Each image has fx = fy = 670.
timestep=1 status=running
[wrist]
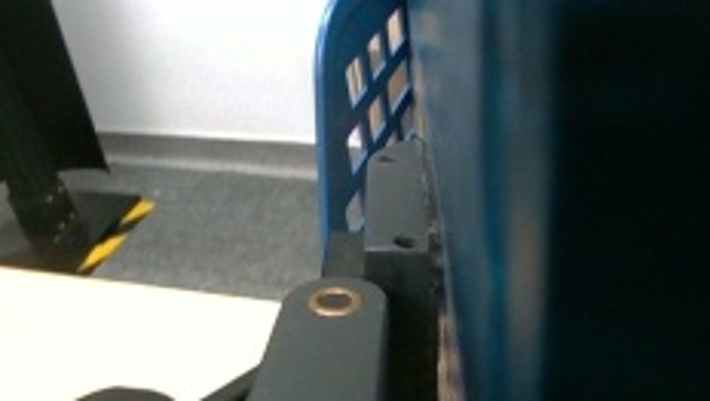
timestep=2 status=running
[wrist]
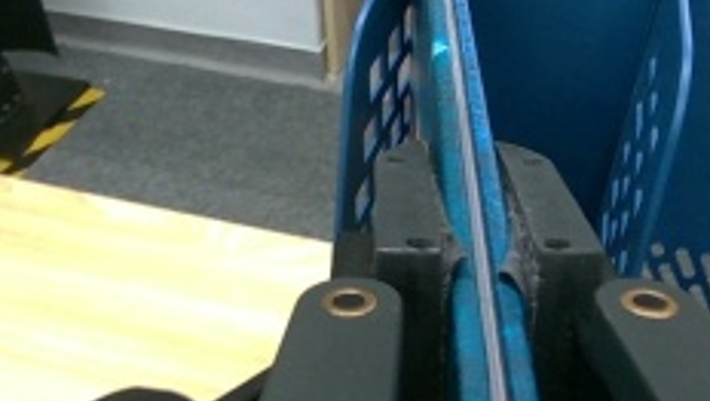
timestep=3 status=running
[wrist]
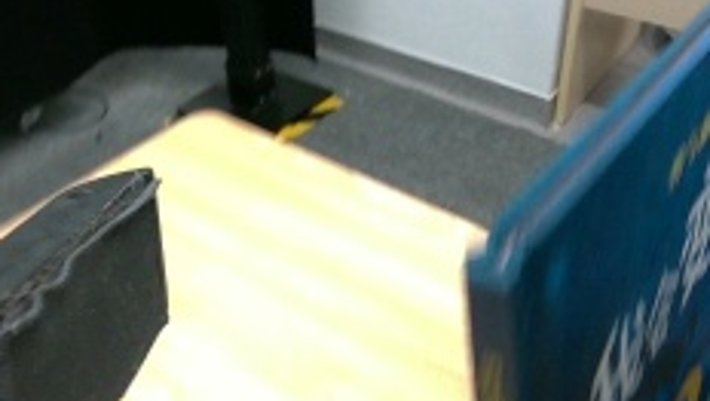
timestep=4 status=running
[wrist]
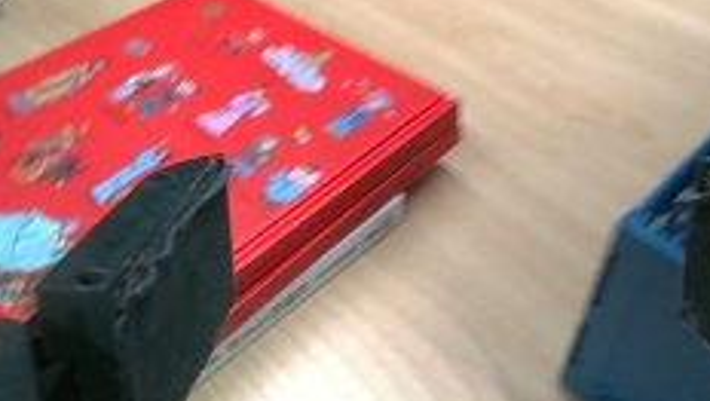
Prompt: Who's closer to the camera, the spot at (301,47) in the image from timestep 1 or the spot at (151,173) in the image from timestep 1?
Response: The spot at (301,47) in the image from timestep 1.

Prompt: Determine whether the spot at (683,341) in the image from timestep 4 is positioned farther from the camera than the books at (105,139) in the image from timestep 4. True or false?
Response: False.

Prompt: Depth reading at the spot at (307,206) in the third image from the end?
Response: About 1.35 meters.

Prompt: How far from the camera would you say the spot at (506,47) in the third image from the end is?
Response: About 0.25 meters.

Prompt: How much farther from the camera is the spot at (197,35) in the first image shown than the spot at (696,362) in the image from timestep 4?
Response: 1.42 meters.

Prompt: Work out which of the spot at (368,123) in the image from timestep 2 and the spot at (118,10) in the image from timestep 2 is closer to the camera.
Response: The spot at (368,123) in the image from timestep 2.

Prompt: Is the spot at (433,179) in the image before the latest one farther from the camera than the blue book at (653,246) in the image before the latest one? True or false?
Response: True.

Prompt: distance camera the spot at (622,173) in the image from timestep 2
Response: About 0.23 meters.

